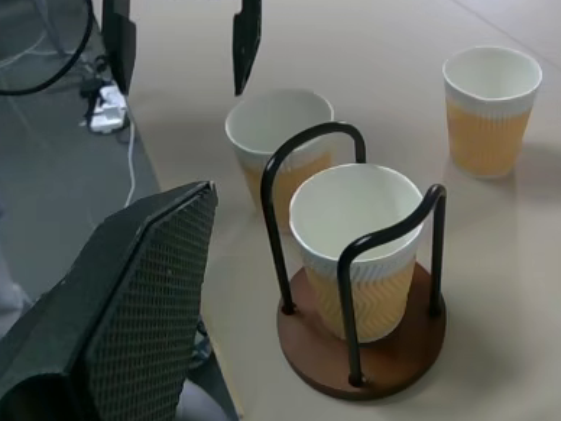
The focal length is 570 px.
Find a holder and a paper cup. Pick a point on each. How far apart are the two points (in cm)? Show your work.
Holder: at (396, 359), depth: about 32.6 cm
Paper cup: at (490, 81), depth: about 44.3 cm
Difference in the image plane: about 18.8 cm
Depth difference = 44.3 - 32.6 = 11.7 cm
Distance = sqrt(difference in the image plane^2 + depth difference^2) = sqrt(18.8^2 + 11.7^2) = 22.1 cm
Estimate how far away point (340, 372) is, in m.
0.321
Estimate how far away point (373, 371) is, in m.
0.321
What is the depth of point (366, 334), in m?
0.323
